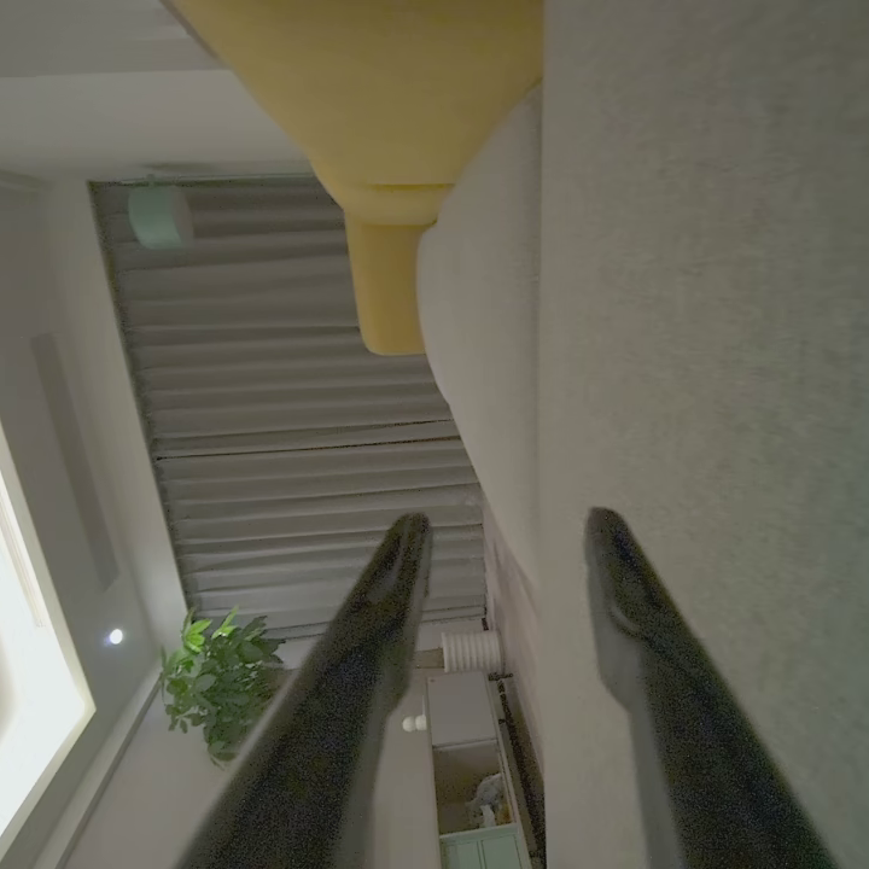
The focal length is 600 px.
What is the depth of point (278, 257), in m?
3.421
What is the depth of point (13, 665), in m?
2.809
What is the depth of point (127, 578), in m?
3.750
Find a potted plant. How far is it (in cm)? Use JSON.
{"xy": [223, 665], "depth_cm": 335.2}
